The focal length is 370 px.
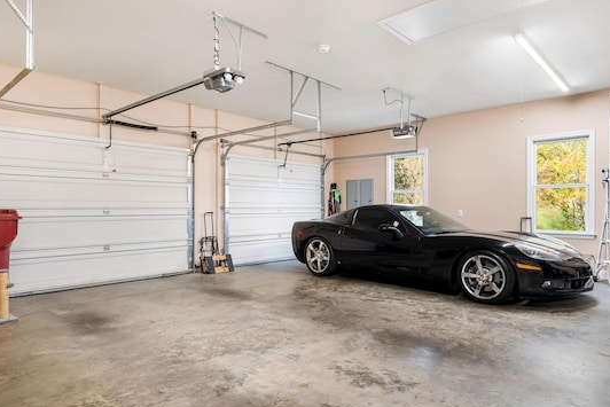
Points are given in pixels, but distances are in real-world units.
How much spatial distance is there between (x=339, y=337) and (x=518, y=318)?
1865 mm

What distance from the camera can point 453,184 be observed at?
7.35 meters

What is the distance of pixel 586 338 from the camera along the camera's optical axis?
9.68 feet

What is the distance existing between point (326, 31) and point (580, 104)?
185 inches

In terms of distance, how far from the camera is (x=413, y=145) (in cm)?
801

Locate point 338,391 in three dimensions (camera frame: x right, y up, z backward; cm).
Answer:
(20, -110, -216)

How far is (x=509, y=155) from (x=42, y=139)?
739 cm

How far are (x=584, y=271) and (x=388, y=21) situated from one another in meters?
3.38

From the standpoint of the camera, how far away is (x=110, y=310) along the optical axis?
165 inches

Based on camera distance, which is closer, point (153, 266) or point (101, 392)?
point (101, 392)

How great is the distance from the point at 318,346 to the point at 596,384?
1.82 metres

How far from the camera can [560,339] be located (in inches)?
115

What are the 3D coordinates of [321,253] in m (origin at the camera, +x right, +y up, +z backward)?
(0.28, -0.81, -6.01)

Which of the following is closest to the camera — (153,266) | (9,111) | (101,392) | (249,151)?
(101,392)

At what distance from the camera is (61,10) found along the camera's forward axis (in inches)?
143

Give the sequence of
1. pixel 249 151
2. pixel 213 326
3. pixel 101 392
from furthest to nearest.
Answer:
pixel 249 151
pixel 213 326
pixel 101 392

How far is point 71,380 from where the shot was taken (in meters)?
2.41

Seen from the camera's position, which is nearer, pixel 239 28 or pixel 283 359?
pixel 283 359

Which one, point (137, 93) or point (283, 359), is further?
point (137, 93)

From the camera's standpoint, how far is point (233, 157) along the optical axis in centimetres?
742

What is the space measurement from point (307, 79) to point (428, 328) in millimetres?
3767

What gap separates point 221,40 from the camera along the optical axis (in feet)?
13.7

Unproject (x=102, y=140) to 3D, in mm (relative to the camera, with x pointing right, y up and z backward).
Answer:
(-3025, 944, -5778)
